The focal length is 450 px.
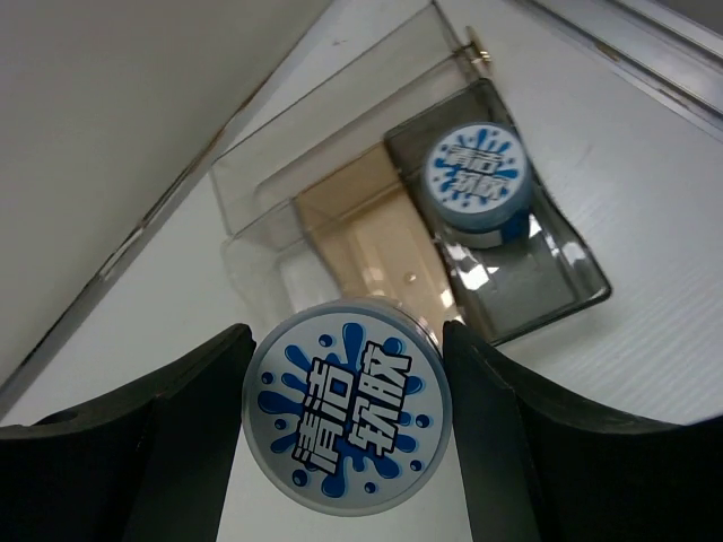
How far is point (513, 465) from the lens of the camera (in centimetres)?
7.8

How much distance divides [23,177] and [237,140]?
200mm

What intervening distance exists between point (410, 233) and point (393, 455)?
247 millimetres

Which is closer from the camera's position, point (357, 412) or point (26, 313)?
point (357, 412)

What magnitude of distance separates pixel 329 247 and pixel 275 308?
10.2 centimetres

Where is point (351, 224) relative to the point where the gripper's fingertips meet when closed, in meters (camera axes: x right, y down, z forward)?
(-0.005, -0.062, 0.234)

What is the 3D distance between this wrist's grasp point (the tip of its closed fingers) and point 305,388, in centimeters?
2.6

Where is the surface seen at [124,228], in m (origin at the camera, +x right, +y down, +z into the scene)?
(-0.280, -0.054, 0.521)

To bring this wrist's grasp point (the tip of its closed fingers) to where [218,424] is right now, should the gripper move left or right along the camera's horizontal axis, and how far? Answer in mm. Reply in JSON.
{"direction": "left", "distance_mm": 31}

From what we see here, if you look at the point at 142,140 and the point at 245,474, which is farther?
the point at 142,140

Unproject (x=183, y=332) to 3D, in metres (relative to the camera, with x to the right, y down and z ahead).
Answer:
(-0.185, 0.060, 0.457)

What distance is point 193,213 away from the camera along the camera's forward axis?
47.9 centimetres

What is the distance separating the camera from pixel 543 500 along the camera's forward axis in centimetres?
6.5

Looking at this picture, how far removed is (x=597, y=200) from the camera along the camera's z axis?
0.995ft

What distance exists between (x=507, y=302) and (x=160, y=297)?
362 mm

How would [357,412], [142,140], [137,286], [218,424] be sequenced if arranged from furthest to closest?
[137,286], [142,140], [357,412], [218,424]

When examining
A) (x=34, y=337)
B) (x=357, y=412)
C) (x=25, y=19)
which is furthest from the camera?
(x=34, y=337)

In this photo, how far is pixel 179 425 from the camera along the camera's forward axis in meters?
0.088

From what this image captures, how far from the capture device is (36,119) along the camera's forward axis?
0.383 meters

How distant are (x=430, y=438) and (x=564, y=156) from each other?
26.2cm

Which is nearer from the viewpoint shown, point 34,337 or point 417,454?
point 417,454

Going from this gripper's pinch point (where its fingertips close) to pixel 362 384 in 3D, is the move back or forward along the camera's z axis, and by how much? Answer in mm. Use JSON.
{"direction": "back", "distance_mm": 19}

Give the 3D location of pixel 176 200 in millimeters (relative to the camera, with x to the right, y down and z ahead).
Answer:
(-210, -83, 499)

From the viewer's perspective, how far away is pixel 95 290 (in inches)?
21.19

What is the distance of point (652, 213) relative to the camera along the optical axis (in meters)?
0.288

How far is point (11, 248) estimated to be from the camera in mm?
454

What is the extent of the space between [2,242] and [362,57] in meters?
0.399
